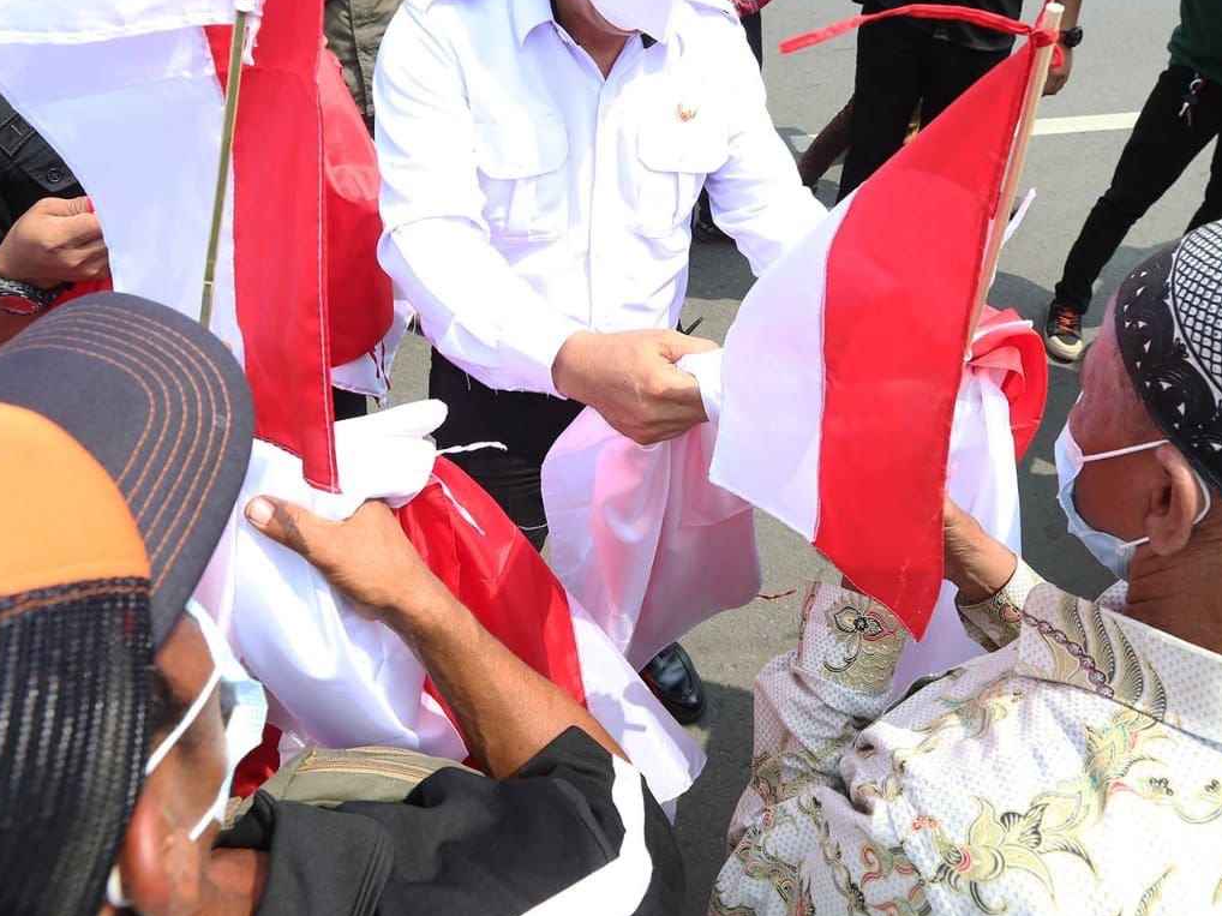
Is it the spot at pixel (677, 87) or the black cap at (137, 420) that's closer to the camera?
black cap at (137, 420)

Estimate the distance that separates the white face mask at (235, 731) and the black cap at (137, 420). [mm] Number only.
156

What's the z-distance of the white face mask at (235, 731) from the camera in mm? Number only.
543

Is the spot at pixel (825, 664) less than 2000 millimetres out from the lens? Return a boolean.
True

How far does the camera sit from the spot at pixel (238, 129) in mm? Number only.
790

The spot at pixel (825, 664) to the spot at pixel (677, 87), how far in mm? Number only.
492

